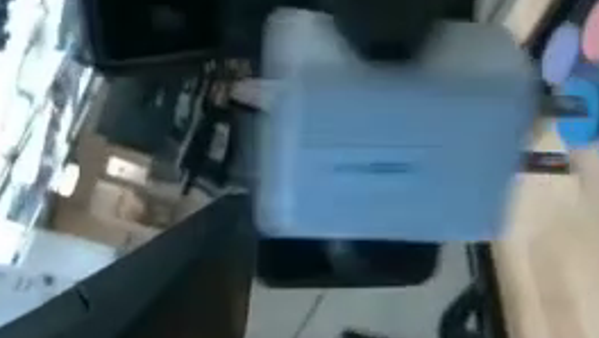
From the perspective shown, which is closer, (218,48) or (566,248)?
(218,48)

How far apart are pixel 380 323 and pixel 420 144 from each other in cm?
321.6

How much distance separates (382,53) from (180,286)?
5.5 cm

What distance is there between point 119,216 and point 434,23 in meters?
5.93

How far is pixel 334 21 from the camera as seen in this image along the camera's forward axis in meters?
0.13

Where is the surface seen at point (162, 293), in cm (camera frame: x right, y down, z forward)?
(-1.3, 1.2, 7.6)

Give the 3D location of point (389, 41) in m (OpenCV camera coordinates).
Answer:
(0.014, -0.020, 0.115)

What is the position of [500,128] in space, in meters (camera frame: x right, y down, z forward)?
(0.034, -0.007, 0.120)

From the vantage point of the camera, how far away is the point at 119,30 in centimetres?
21.0

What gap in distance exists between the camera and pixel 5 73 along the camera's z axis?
531.5 cm

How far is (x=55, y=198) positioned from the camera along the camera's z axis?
5.78 metres

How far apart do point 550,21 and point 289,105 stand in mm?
644

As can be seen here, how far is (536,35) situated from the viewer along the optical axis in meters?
0.71

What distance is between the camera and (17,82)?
5.41 m

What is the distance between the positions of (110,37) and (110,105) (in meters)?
4.08

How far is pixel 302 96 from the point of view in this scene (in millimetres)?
117

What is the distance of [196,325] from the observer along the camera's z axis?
85 mm

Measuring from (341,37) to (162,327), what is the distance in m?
0.07

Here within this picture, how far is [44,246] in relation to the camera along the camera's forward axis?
579.3cm
